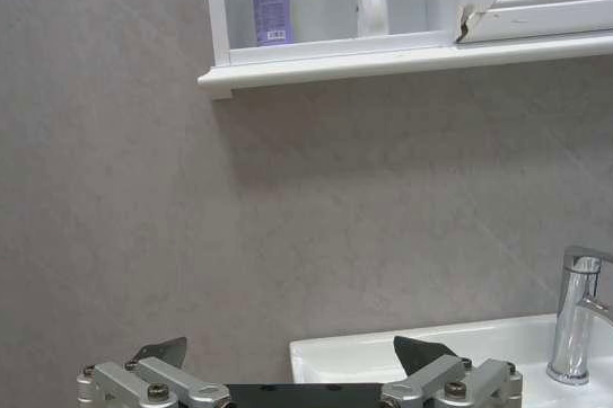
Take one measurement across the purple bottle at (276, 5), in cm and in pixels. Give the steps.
True size ≈ 4.1 cm
Edges: (254, 7), (289, 4)
Apparent size = √((289 − 254)² + (7 − 4)²) = 35 px
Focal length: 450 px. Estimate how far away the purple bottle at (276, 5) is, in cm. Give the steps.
Depth = focal length × true size ÷ apparent size = 450 × 4.1 ÷ 35 = 52.7 cm
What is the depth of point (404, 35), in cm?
50.5
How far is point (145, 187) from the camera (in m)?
0.636
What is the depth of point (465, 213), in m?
0.654
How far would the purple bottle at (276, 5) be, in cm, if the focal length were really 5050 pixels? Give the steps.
Depth = focal length × true size ÷ apparent size = 5050 × 4.1 ÷ 35 = 591.6 cm
